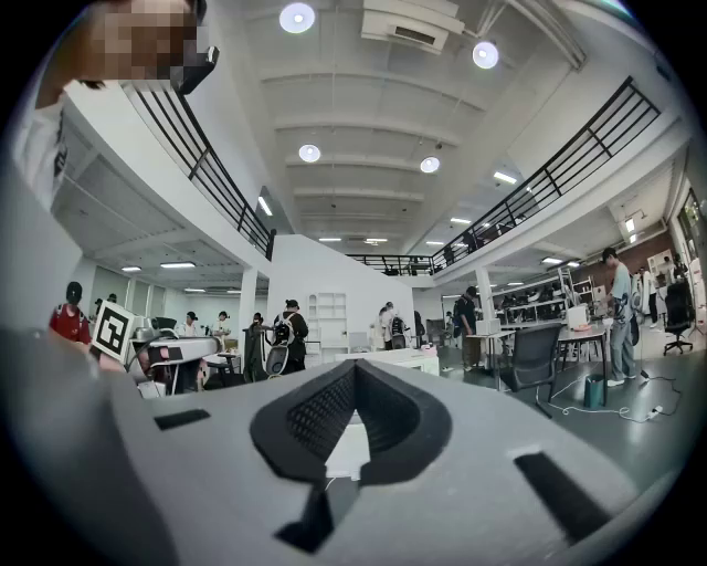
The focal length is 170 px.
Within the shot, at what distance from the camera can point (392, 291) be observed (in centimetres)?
455.8

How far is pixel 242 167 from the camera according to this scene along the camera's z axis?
3.062 metres

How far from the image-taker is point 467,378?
100.47 inches

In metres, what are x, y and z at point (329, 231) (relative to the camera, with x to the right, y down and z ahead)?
(-1.374, -2.505, 8.768)

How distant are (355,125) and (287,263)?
4255mm

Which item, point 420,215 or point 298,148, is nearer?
point 298,148

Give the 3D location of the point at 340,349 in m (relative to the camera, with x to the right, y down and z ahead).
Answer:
(-0.357, 1.804, 3.943)

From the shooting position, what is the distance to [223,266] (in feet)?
12.316

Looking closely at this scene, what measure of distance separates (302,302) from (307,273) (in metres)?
0.781

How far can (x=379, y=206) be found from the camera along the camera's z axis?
6.944m

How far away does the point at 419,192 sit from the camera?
6.255 m

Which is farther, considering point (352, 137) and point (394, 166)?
point (394, 166)

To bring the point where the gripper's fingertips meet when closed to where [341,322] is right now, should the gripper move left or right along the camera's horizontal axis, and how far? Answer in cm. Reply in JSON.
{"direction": "left", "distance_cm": 32.3}

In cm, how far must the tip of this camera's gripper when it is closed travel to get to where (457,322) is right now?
386.1

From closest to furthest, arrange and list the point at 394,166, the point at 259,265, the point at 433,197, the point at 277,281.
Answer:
the point at 259,265 < the point at 277,281 < the point at 394,166 < the point at 433,197

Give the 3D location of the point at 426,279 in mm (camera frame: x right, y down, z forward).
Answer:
(2815, 55, 6202)

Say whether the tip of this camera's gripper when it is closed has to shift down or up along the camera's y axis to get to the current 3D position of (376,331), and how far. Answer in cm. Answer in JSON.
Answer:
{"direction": "down", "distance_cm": 130.0}

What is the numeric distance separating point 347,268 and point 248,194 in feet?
10.718

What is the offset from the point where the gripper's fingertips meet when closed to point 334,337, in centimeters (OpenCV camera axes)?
(-50.9, 142.8, 383.6)

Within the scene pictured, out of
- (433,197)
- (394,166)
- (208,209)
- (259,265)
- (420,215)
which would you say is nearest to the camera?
(208,209)

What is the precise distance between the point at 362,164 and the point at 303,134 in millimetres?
2092

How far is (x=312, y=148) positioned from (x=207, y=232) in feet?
9.982

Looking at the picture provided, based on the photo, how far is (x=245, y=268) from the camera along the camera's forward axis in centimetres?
337.5

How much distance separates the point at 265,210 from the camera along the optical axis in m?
6.122

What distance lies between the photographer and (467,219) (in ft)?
22.004

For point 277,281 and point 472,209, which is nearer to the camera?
point 277,281

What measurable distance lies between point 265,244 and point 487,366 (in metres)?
6.424
